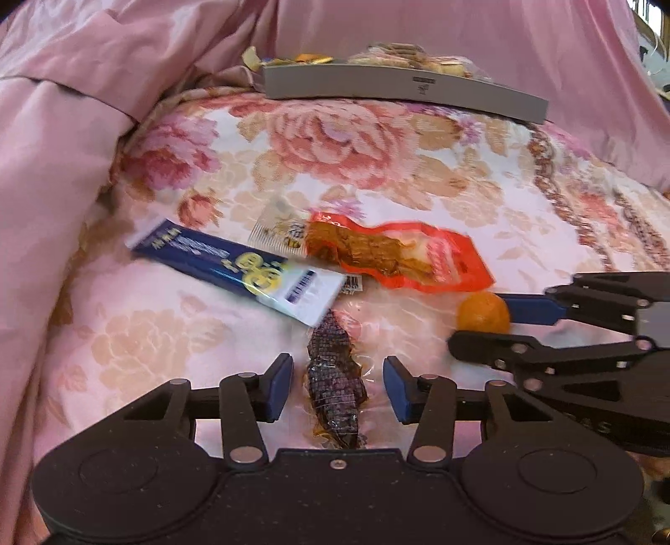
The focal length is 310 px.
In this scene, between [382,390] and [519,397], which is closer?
[519,397]

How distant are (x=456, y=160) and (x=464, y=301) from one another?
199mm

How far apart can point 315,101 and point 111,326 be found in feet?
0.883

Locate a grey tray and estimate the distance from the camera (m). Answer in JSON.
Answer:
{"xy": [402, 86], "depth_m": 0.269}

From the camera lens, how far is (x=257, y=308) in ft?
0.583

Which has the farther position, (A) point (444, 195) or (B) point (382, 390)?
(A) point (444, 195)

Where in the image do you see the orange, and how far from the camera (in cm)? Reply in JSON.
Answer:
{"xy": [484, 312], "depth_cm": 15.7}

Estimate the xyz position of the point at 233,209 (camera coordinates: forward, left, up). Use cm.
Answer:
(24.6, 8.8, 6.6)

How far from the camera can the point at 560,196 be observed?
0.999ft

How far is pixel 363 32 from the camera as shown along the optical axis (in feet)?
1.304

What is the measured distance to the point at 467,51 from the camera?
1.440 ft

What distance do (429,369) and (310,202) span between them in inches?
6.60

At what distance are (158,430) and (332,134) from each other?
0.280m

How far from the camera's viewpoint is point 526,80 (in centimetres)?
46.2

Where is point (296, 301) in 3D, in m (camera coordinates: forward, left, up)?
(0.173, 0.023, -0.007)

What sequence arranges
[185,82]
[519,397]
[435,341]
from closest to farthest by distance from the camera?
[519,397], [435,341], [185,82]

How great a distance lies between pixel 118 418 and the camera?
62 millimetres

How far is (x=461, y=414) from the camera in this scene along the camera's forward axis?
0.287 ft

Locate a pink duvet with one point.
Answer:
(63, 147)

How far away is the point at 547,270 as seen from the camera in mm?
224
